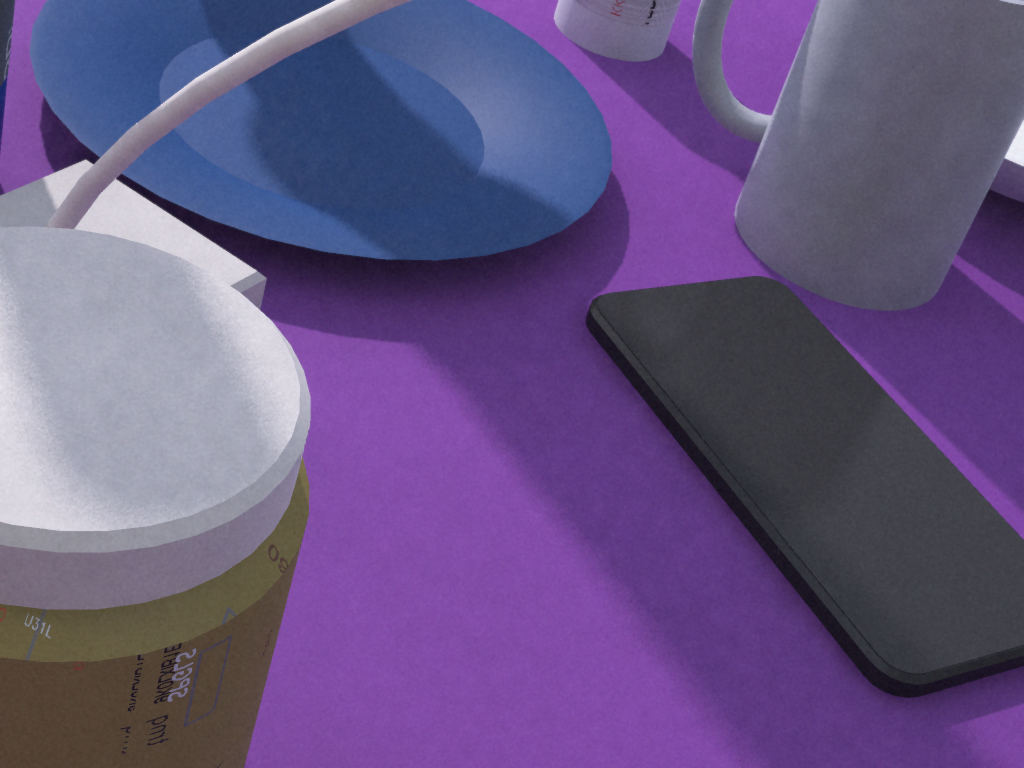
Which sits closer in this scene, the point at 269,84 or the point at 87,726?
the point at 87,726

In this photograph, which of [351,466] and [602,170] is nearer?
[351,466]

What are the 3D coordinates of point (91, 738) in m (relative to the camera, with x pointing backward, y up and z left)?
(-0.252, -0.051, 0.060)

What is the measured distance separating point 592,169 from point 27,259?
0.317 m

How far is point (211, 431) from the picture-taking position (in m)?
0.254

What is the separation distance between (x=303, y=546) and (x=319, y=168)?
164mm

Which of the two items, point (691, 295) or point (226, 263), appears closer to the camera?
point (226, 263)

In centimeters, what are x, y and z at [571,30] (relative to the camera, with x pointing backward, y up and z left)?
(-67.0, 13.5, -2.3)

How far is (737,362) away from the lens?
0.517m

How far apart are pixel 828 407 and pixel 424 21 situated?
21.7 cm

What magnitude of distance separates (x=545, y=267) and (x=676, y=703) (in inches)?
6.84

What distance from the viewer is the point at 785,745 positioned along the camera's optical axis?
41.3 centimetres

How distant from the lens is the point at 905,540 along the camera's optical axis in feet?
1.547

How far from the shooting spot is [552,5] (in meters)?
0.691

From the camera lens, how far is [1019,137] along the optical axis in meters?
0.698

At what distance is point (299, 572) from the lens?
41.6cm

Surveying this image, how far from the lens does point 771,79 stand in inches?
27.17
